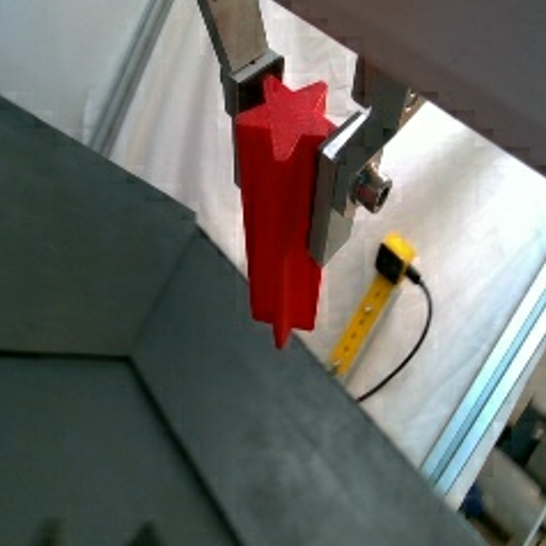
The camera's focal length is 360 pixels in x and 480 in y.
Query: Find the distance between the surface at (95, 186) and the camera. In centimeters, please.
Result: ~47.2 cm
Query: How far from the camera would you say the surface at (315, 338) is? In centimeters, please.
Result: ~61.1 cm
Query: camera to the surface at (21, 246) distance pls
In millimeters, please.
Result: ~384 mm
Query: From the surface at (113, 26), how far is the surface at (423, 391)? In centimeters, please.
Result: ~95.5 cm
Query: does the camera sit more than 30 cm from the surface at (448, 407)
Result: yes
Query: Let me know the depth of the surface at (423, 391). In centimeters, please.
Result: ~54.0 cm
